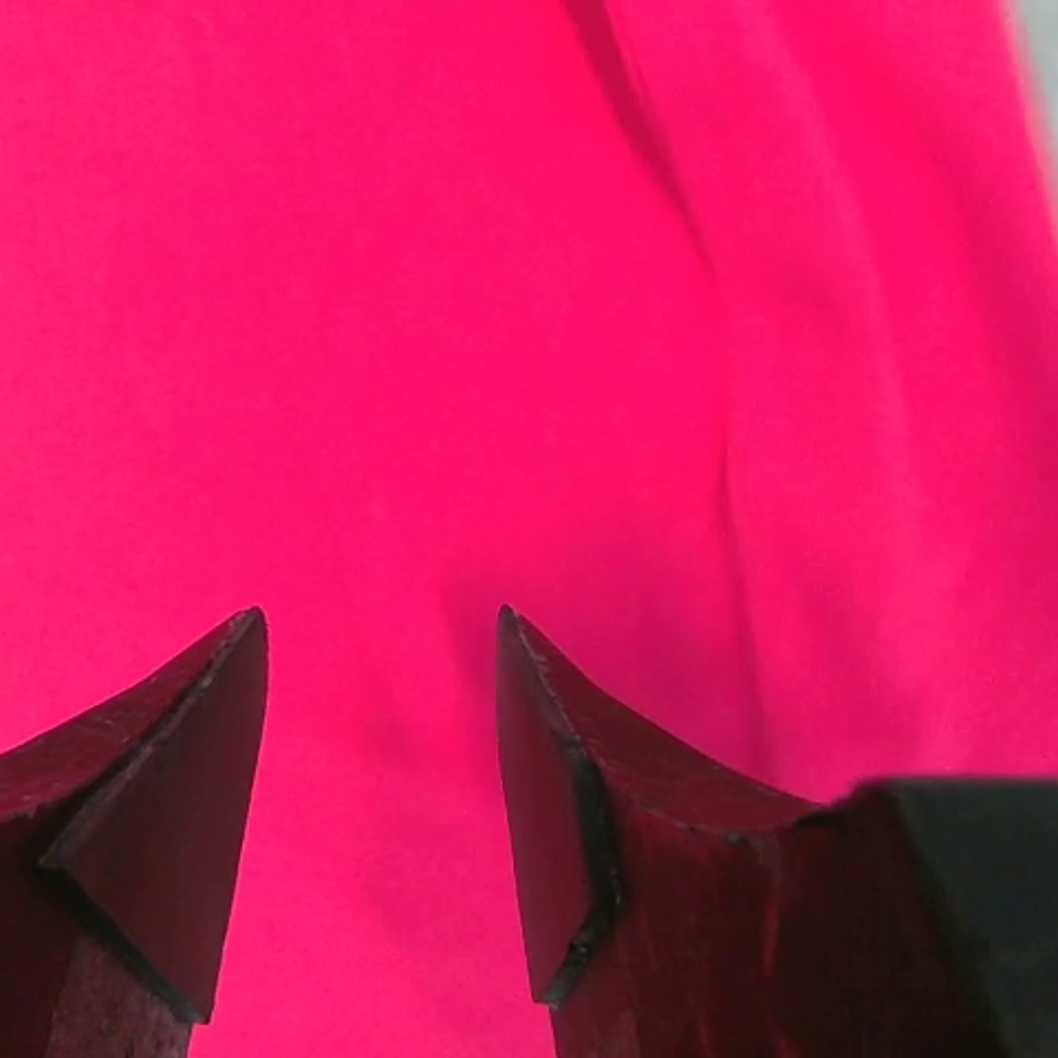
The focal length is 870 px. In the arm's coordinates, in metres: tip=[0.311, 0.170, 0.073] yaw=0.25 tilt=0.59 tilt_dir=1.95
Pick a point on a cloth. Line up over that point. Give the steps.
Cloth: pixel (646, 325)
Going straight down, the gripper lands at: (408, 532)
Offset right in the image ~ 0.052 m
Offset up in the image ~ 0.049 m
Image right, in the arm's axes = (cos(yaw), sin(yaw)) = (cos(0.25), sin(0.25)) = (0.969, 0.247)
Image up, in the arm's axes = (-sin(yaw), cos(yaw)) = (-0.247, 0.969)
Move = offset right * image right + offset up * image up = 0.052 * (0.969, 0.247) + 0.049 * (-0.247, 0.969) = (0.038, 0.060) m
New position = tip + move = (0.311, 0.170) + (0.038, 0.060) = (0.349, 0.230) m
Distance to move = sqrt(0.038**2 + 0.060**2) = 0.071 m
Lined up before moving (within 0.02 m)? 0.071 >= 0.02, so no
